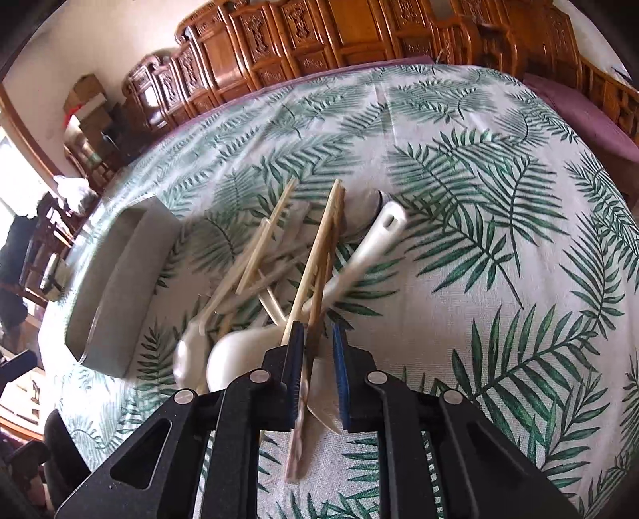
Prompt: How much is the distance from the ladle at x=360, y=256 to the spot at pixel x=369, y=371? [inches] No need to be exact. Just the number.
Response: 3

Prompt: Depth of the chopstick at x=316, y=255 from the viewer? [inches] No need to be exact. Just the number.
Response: 6

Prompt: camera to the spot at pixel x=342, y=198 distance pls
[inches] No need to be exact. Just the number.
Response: 7

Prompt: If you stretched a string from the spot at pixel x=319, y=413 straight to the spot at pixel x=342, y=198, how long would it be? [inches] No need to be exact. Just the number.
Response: 6

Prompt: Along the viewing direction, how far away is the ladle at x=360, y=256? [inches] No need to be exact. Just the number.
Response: 6

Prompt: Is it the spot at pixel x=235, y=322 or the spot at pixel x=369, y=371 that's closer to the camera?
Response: spot at pixel x=369, y=371

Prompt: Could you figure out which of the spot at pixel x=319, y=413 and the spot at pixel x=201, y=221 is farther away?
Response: spot at pixel x=201, y=221

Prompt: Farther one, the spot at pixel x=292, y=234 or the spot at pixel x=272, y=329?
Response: spot at pixel x=292, y=234

